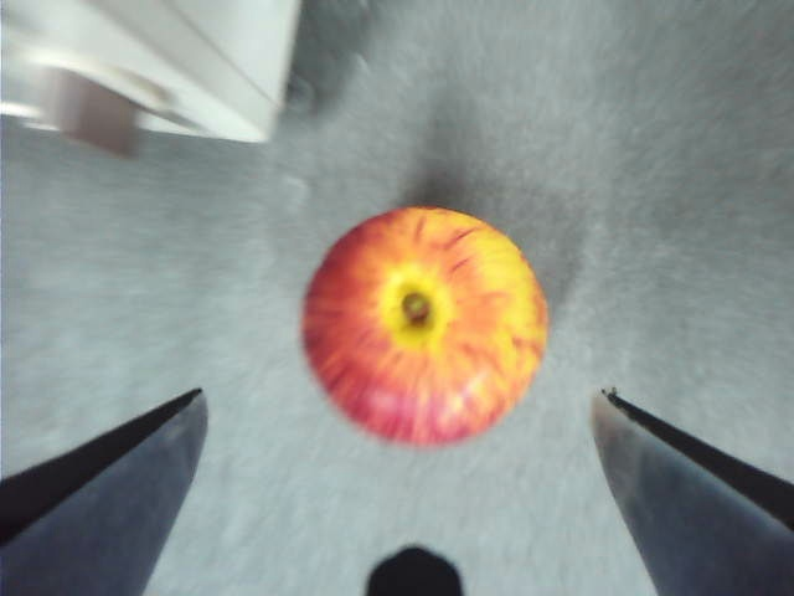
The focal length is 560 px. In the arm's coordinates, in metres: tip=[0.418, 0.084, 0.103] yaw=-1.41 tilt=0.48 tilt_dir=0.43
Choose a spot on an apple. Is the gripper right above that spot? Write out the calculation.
Apple: pixel (426, 319)
Where the gripper would land: (415, 397)
Offset right in the image ≈ 0.003 m
Offset up in the image ≈ 0.022 m
Image right, in the arm's axes = (cos(yaw), sin(yaw)) = (cos(-1.41), sin(-1.41)) = (0.160, -0.987)
Image up, in the arm's axes = (-sin(yaw), cos(yaw)) = (0.987, 0.160)
Move = offset right × image right + offset up × image up = 0.003 × (0.160, -0.987) + 0.022 × (0.987, 0.160) = (0.022, 0.001) m
Goal = tip + move = (0.418, 0.084) + (0.022, 0.001) = (0.440, 0.085) m
Length of the move = √(0.022² + 0.001²) = 0.022 m
Lined up (within 0.02 m)? 0.022 ≥ 0.02, so no
